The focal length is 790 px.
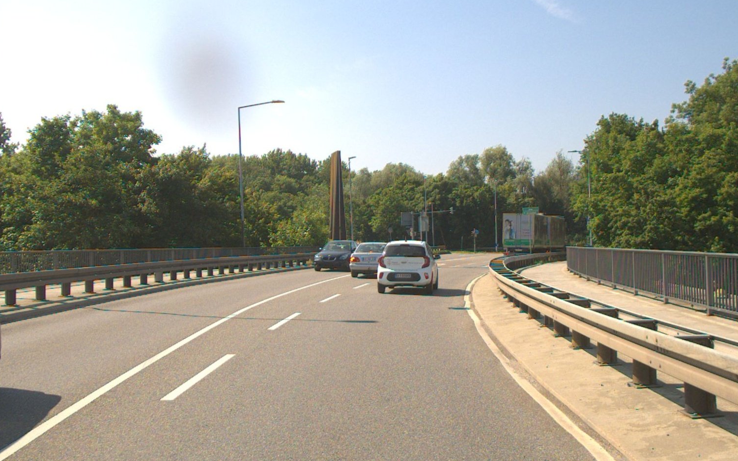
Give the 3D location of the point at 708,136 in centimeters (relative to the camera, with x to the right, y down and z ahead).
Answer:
(2482, -660, 5882)

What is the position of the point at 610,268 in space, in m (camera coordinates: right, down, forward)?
(6.34, 0.97, 21.03)

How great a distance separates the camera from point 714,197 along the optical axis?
182ft

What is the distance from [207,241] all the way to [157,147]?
8.33m

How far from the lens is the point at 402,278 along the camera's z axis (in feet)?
73.3

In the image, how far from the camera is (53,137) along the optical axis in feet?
142

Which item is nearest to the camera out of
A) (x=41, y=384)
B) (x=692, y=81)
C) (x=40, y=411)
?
(x=40, y=411)

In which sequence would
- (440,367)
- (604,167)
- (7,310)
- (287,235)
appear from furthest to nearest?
1. (604,167)
2. (287,235)
3. (440,367)
4. (7,310)

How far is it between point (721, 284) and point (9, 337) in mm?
10472

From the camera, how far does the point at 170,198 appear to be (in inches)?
1705

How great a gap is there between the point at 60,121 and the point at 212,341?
3503 cm

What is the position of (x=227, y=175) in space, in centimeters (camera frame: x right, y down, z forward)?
(-840, -311, 4689)

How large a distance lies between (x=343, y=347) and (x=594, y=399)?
467 centimetres

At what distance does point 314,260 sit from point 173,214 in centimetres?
847

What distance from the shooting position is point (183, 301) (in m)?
19.7

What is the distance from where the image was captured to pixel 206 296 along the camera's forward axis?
21510 millimetres

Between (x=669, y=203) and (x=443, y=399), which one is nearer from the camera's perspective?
(x=443, y=399)

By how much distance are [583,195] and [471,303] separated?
5270cm

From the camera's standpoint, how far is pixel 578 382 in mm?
8323

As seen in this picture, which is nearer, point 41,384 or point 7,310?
point 7,310

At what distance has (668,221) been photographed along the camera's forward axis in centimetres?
5189

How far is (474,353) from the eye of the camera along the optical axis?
36.1 feet

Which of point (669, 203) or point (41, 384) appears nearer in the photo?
point (41, 384)
